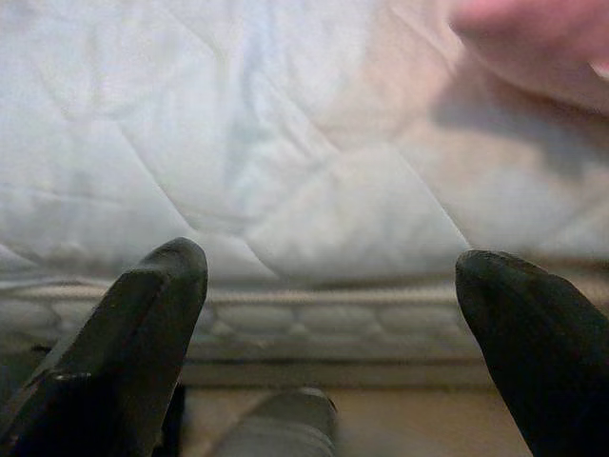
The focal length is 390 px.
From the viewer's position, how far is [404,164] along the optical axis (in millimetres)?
258

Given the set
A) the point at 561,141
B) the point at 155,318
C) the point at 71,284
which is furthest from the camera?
the point at 71,284

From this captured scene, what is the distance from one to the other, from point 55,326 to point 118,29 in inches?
10.29

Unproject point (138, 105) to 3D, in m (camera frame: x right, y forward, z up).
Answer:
(-0.119, 0.274, 0.086)

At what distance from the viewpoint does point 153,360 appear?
67mm

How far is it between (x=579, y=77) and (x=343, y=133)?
0.135 m

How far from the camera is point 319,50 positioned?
0.288 meters

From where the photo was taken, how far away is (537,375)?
7.0 centimetres

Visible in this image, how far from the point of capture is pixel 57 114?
10.80 inches

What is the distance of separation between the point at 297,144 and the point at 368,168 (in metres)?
0.051

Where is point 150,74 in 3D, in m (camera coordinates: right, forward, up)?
(-0.114, 0.284, 0.112)

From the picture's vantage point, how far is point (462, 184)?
0.832 feet

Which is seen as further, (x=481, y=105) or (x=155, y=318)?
(x=481, y=105)

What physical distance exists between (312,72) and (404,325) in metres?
0.222

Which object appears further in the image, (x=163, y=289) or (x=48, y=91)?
(x=48, y=91)

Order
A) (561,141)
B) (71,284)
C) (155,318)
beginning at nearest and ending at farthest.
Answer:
(155,318)
(561,141)
(71,284)

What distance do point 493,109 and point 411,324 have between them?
184mm

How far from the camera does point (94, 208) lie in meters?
0.260

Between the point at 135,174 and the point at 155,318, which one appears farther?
the point at 135,174

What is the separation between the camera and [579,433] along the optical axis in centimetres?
6.2

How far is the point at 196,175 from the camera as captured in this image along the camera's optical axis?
0.260 meters

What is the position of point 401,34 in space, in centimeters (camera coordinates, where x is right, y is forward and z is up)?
(7.3, 29.1, 14.4)

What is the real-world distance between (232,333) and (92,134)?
0.682 ft
